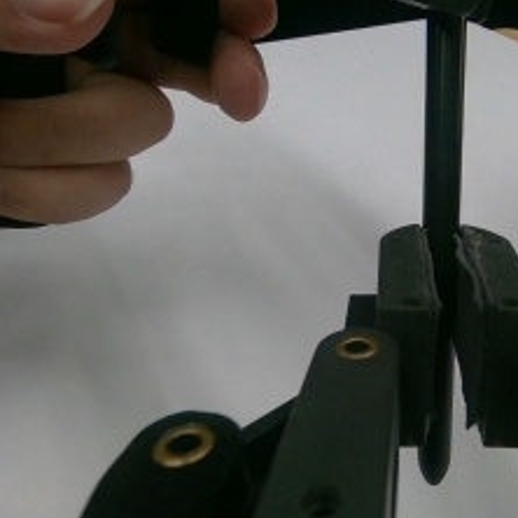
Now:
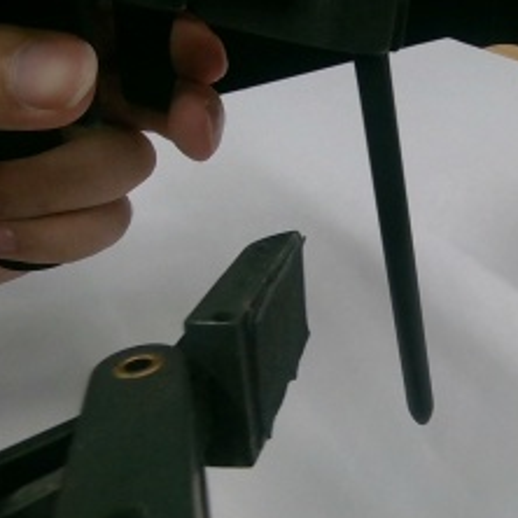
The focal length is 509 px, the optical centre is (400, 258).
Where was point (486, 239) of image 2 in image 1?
[493, 220]
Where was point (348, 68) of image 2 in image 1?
[354, 36]
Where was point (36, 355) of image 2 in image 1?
[15, 305]
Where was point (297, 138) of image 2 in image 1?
[299, 102]
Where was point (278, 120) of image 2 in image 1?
[280, 82]
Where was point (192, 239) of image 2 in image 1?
[187, 196]
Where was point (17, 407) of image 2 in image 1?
out of view
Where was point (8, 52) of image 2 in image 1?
out of view
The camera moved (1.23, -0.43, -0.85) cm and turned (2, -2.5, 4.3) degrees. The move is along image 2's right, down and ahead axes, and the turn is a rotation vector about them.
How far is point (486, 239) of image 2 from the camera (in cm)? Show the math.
Same point in image 1: (493, 220)
Lens distortion: small
Without the rotation = (493, 220) rotated by (-2, 2.5, -4.3) degrees = (513, 230)
Shift in x = 513 - 486 = 27 px
Pixels from centre = 513 - 400 = 113 px
Depth = (focal length · move right - pixels from centre · move ahead) / shift = (509 · 1.23 - 113 · (-0.85)) / 27 = (626.07 - (-96.05)) / 27 = 722.12 / 27 = 26.7 cm
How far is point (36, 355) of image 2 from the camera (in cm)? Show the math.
Same point in image 1: (15, 305)
Lens distortion: too large to triangulate
Depth by eye ≈ 20.5 cm
